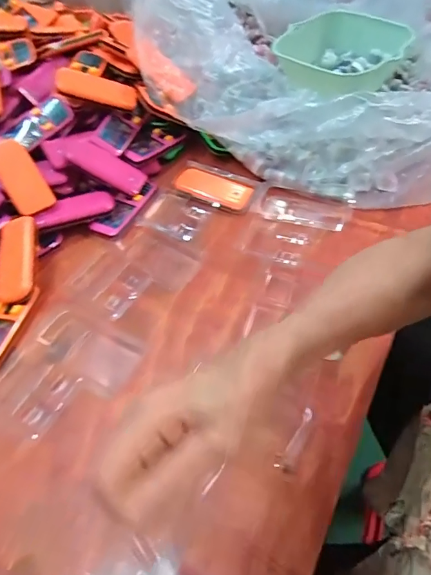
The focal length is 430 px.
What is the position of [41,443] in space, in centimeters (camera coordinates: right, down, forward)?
(-15.8, 14.0, 42.1)

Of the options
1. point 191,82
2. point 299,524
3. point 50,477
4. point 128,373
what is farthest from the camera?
point 191,82

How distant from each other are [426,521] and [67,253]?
47.7 cm

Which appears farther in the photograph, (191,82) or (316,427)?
(191,82)

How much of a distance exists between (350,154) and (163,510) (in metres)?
0.462

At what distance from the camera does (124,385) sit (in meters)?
0.436

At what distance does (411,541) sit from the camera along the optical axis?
35.8cm

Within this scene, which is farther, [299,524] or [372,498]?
[372,498]

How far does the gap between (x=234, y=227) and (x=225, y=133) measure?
0.133 m

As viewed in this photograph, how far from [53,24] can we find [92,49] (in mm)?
82

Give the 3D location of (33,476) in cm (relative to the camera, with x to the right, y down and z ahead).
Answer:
(-15.8, 16.2, 40.6)

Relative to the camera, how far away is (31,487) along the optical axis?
40.0 cm

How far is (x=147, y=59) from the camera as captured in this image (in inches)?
22.75

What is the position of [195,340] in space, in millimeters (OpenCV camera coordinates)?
(-20, 53, 459)

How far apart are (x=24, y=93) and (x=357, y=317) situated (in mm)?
545

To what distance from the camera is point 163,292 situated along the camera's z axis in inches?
19.69

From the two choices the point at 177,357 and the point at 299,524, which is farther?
the point at 177,357

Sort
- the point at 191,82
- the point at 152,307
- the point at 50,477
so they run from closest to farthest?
the point at 50,477, the point at 152,307, the point at 191,82

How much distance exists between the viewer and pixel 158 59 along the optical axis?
586 millimetres

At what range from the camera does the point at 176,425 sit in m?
0.223

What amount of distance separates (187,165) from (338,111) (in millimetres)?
223

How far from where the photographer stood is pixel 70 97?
570mm

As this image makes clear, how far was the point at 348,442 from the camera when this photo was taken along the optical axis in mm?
390
